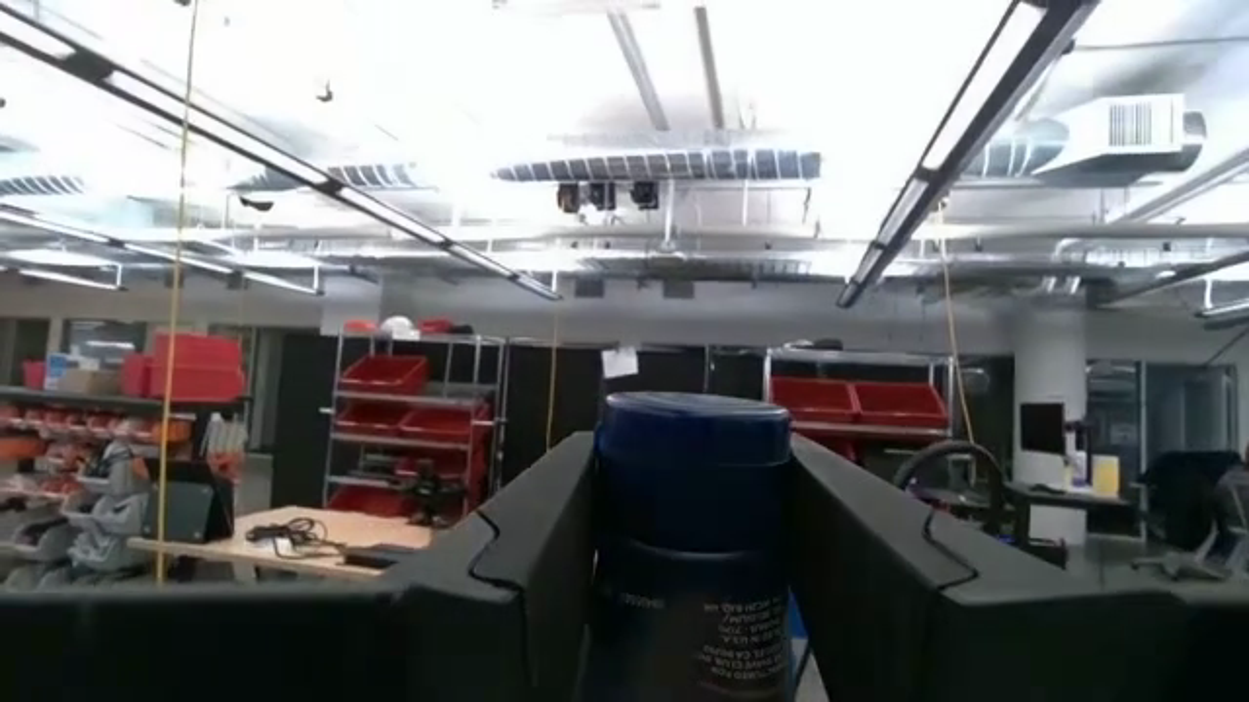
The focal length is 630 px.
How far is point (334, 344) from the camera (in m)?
5.253
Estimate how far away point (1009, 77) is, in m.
1.901
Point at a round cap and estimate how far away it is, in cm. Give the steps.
Location: (666, 428)
Edges: (602, 425), (789, 432)
Size in pixels = sqrt((789 - 602)^2 + (432 - 425)^2) = 187 px
Real size ≈ 2.9 cm
Depth = focal length * real size / size in pixels = 630 * 2.9 / 187 = 9.8 cm
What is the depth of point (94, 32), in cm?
232.1
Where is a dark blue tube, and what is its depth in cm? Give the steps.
Location: (687, 624)
Edges: (600, 547), (779, 547)
Size in pixels = 779 - 600 = 179 px
Real size ≈ 2.6 cm
Depth = focal length * real size / size in pixels = 630 * 2.6 / 179 = 9.2 cm
